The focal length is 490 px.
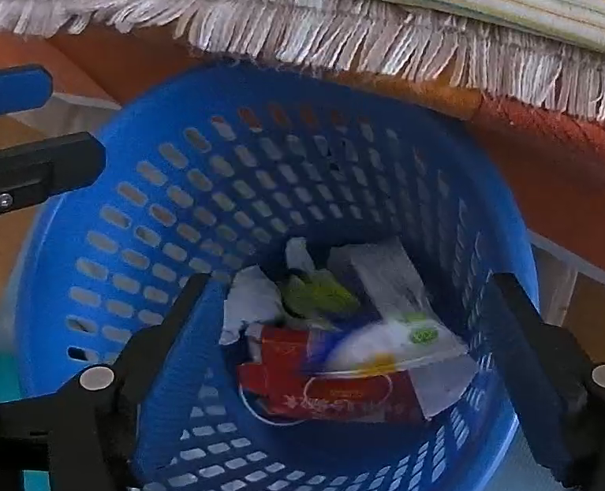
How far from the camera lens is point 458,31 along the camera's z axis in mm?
136

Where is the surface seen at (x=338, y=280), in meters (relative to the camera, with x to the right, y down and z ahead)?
(0.029, 0.028, 0.389)

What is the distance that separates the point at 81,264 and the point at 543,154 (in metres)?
0.24

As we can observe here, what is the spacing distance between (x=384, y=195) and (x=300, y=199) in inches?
2.73

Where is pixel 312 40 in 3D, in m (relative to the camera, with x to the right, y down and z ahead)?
(0.003, -0.068, 0.152)

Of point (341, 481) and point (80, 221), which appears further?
point (341, 481)

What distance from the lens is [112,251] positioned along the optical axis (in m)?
0.28

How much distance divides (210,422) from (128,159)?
19.7 cm

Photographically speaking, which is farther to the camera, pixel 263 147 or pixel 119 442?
pixel 263 147

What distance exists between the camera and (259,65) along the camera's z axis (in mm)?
163

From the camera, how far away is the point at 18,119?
0.68 meters

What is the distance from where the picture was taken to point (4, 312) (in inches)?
22.44

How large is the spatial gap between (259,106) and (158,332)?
0.603 feet

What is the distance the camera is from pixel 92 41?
25.2 cm

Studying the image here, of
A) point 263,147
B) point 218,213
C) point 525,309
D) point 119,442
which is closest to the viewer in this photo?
point 119,442

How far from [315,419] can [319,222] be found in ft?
0.54

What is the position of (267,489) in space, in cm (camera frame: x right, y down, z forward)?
(-2.6, 15.7, 28.3)

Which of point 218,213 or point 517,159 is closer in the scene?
point 517,159

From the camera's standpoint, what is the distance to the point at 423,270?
14.71 inches

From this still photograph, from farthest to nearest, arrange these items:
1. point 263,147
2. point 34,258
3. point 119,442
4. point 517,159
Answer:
point 263,147
point 34,258
point 517,159
point 119,442

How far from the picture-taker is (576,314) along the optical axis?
368 mm

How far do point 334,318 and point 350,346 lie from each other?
0.03 meters

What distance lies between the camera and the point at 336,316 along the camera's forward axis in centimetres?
37.8
